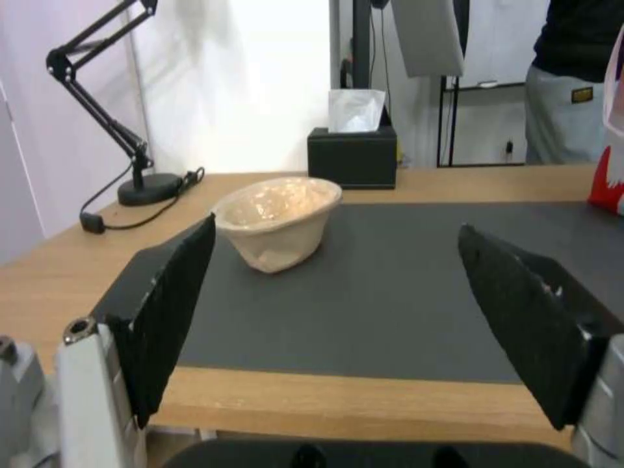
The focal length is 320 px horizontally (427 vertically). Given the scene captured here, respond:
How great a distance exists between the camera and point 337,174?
73.1cm

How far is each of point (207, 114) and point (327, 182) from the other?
515mm

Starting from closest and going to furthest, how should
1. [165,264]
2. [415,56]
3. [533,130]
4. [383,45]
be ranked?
[165,264], [533,130], [415,56], [383,45]

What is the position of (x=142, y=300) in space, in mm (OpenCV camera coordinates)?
(-46, 13, 86)

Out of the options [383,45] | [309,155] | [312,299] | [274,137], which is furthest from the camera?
[383,45]

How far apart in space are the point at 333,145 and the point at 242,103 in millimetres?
313

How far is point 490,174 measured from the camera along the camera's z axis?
786 mm

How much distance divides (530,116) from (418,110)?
175.1 centimetres

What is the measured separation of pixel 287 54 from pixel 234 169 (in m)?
0.283

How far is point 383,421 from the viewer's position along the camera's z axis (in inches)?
10.79

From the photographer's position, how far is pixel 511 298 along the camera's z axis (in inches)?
3.88

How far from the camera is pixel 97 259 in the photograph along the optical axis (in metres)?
0.533

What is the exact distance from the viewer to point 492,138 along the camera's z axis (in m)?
2.746

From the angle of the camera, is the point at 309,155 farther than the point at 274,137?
No

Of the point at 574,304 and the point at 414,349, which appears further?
the point at 414,349

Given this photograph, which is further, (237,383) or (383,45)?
(383,45)

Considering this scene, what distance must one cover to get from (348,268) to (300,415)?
209mm

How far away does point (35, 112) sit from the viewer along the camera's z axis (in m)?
0.912

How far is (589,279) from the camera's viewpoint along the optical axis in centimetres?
41.2

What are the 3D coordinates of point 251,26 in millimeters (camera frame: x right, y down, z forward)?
(-157, -410, 820)

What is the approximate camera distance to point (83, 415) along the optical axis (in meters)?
0.062

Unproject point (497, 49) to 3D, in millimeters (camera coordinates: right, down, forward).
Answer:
(1458, -1101, 2451)

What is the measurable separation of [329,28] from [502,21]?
2.299 metres
